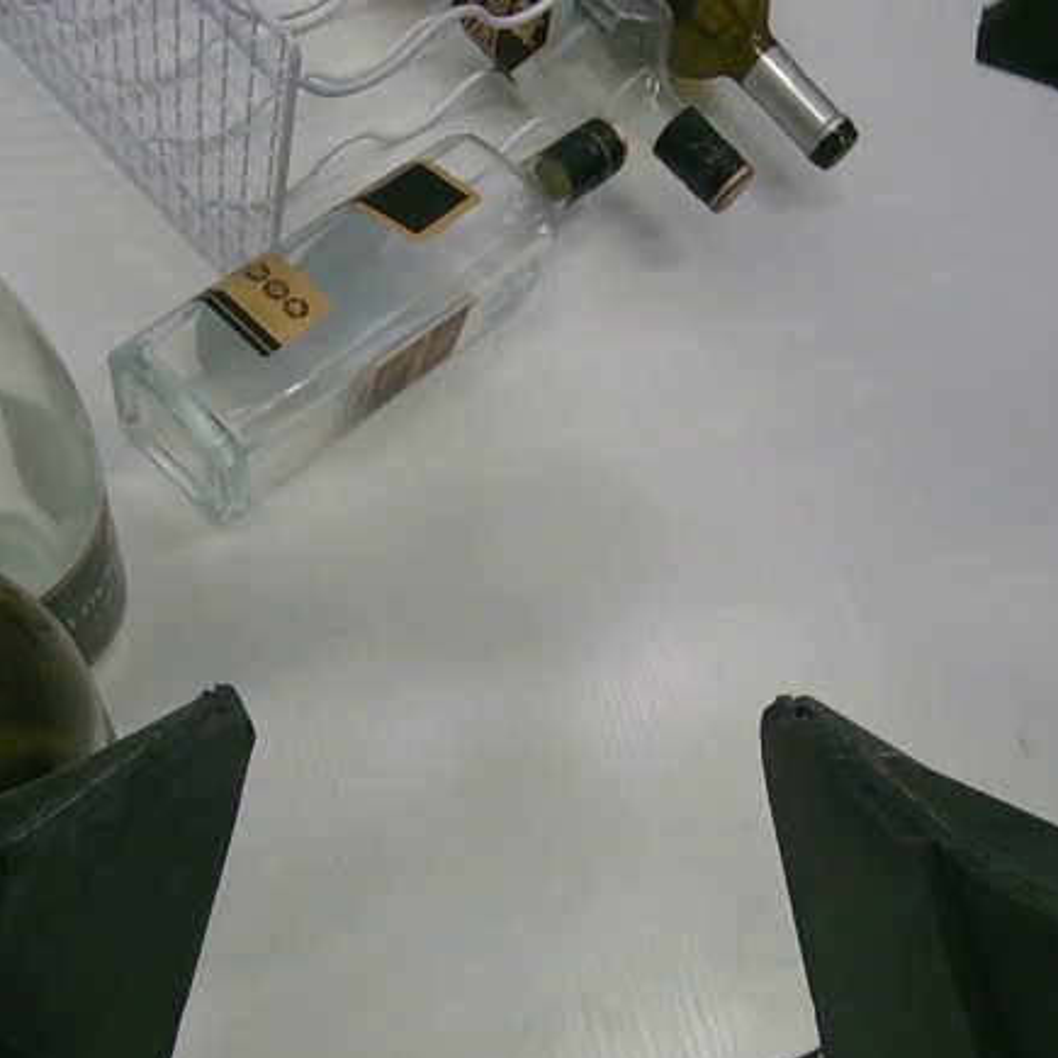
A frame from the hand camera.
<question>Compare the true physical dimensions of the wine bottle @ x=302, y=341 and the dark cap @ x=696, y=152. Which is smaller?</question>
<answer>The dark cap.</answer>
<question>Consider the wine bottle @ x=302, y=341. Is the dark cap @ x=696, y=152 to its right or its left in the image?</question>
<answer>Right.</answer>
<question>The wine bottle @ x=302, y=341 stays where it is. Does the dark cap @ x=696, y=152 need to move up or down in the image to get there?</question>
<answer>Down.</answer>
